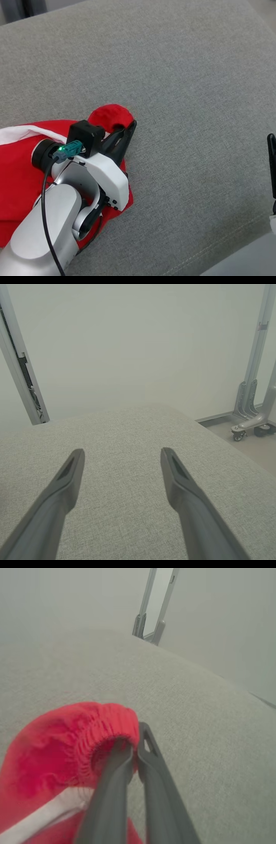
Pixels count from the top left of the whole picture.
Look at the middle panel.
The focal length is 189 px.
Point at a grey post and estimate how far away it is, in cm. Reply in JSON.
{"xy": [13, 361], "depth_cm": 62.4}
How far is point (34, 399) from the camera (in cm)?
71.4
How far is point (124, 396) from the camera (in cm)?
79.3
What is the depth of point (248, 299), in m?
0.73
